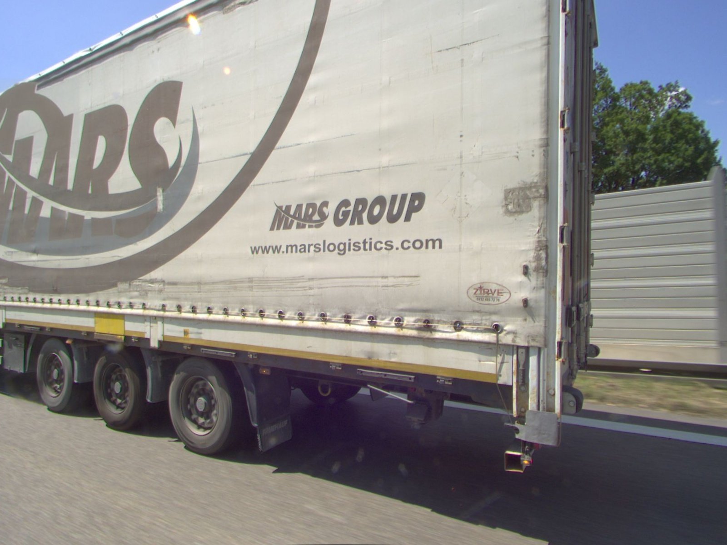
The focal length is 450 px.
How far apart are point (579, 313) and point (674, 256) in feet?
21.2

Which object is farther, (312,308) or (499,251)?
(312,308)

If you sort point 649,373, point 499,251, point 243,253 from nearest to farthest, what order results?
point 499,251
point 243,253
point 649,373

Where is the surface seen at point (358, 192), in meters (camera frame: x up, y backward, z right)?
(0.53, -3.07, -0.04)

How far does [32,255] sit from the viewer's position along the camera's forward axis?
17.4ft

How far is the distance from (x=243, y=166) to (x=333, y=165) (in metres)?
0.89

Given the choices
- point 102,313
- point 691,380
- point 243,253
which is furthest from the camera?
point 691,380

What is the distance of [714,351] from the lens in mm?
7279

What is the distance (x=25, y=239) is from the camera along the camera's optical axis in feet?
17.8

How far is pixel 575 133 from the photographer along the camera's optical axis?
246 centimetres

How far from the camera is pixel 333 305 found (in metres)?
3.14

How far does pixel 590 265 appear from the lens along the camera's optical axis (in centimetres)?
239

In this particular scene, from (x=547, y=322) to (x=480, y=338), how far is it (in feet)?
1.21

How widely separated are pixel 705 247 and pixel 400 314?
6.81 metres

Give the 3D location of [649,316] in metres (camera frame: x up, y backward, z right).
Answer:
(-0.71, -7.71, 4.76)

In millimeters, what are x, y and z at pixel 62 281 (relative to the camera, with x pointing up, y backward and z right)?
(-99, -4926, -3444)

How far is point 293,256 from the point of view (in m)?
3.33

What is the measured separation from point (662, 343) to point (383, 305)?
6.76m

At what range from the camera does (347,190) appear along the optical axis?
3.09m

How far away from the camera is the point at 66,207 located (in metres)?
4.98

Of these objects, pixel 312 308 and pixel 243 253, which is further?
pixel 243 253

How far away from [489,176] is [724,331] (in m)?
6.80

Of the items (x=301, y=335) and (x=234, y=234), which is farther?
(x=234, y=234)
